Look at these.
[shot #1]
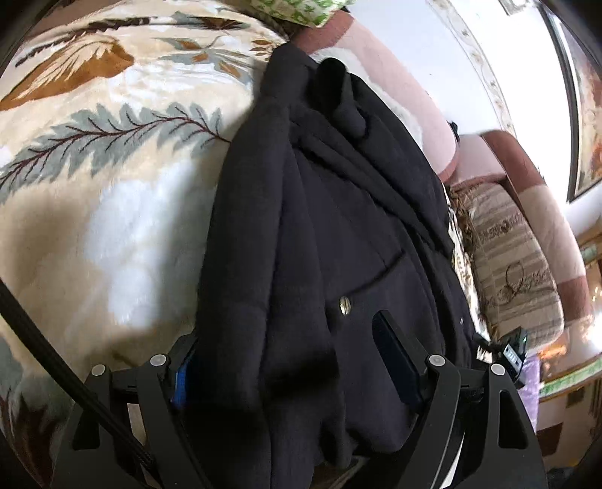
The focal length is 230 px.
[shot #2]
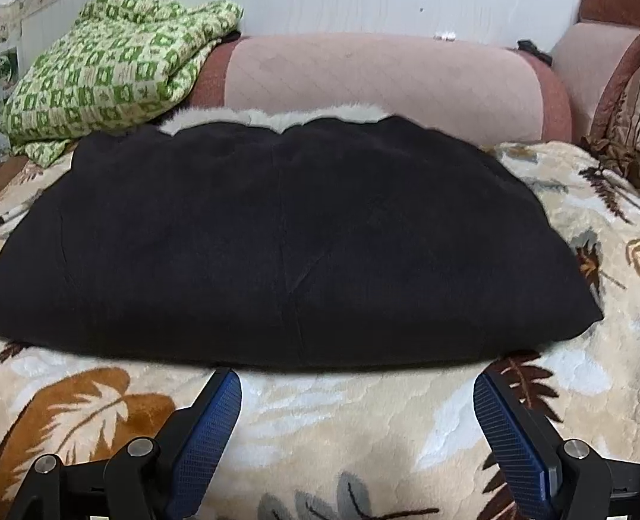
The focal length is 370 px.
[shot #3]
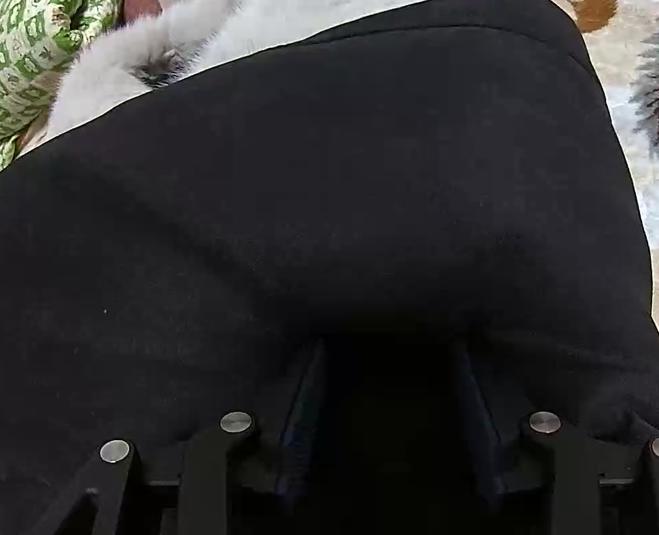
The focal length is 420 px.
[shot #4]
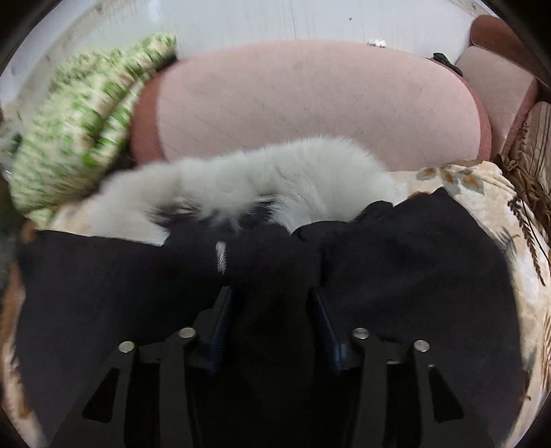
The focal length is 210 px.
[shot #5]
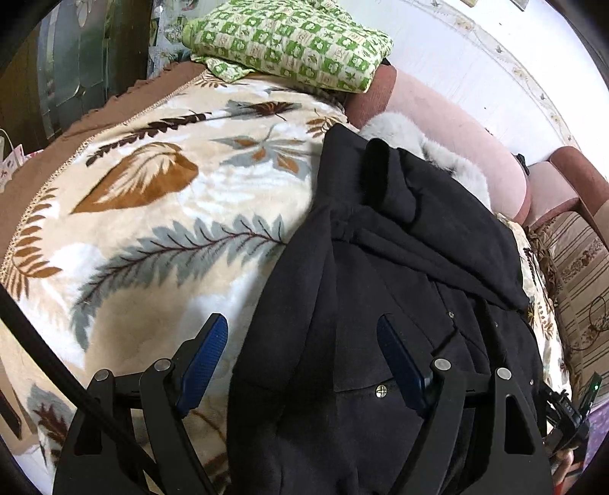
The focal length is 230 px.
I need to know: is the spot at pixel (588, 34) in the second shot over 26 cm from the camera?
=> yes
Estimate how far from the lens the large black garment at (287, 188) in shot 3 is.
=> 11.8 cm
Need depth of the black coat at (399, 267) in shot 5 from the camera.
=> 23.4 cm
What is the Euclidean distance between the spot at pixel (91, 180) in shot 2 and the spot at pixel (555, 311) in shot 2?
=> 35.1 cm
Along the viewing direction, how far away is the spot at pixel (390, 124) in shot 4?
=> 25.1 cm
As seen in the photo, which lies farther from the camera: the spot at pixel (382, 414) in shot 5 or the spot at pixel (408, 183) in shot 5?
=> the spot at pixel (408, 183) in shot 5
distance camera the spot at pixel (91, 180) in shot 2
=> 25.1 cm
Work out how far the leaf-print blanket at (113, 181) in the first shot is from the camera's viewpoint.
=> 9.0 cm
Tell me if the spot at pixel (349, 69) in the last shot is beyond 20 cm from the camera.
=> yes
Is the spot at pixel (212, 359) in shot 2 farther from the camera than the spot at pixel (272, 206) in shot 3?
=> yes
